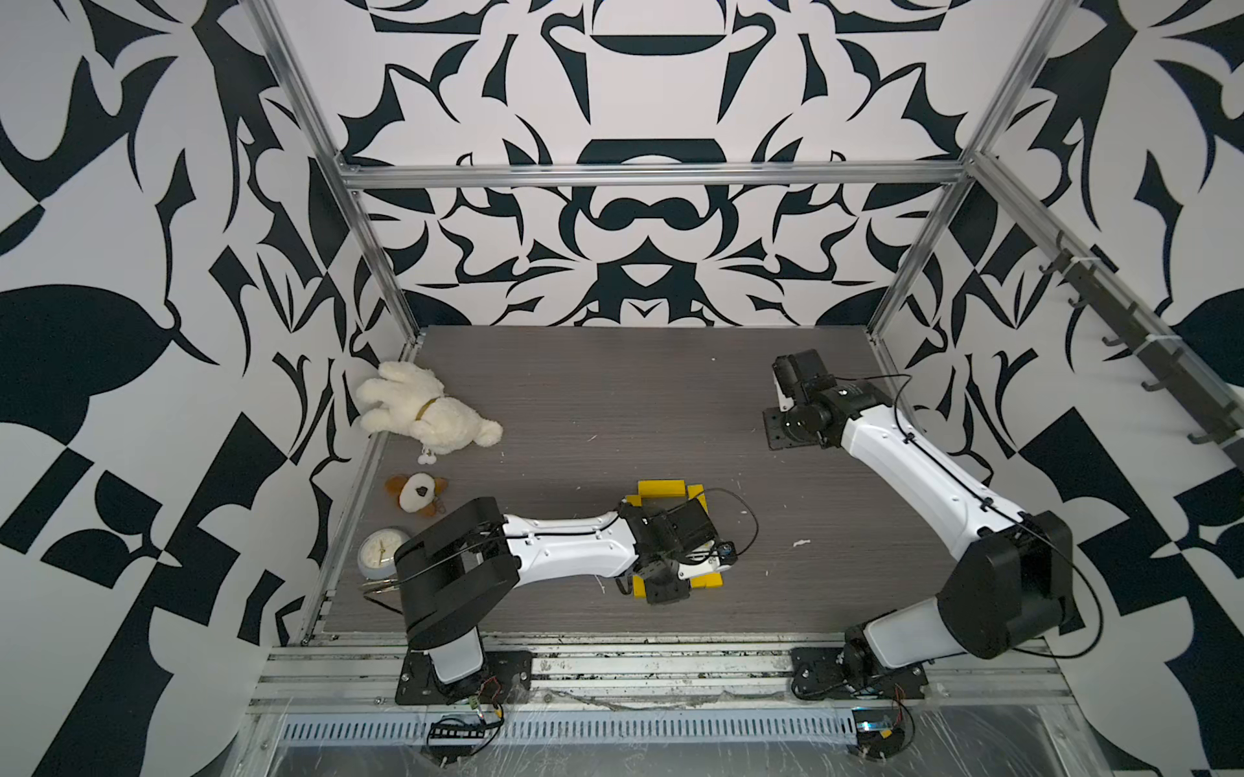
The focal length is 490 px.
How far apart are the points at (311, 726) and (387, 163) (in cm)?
94.5
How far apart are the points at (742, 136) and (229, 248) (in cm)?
85.2
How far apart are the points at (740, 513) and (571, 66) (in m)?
0.842
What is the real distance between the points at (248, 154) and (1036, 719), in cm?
144.7
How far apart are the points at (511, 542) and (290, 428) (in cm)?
61.6
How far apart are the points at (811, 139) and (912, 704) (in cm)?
95.4
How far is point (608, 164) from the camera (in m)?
0.942
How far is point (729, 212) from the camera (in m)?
1.033
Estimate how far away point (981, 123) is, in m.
0.880
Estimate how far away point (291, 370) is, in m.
0.832
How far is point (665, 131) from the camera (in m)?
0.913
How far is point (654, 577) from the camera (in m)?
0.710
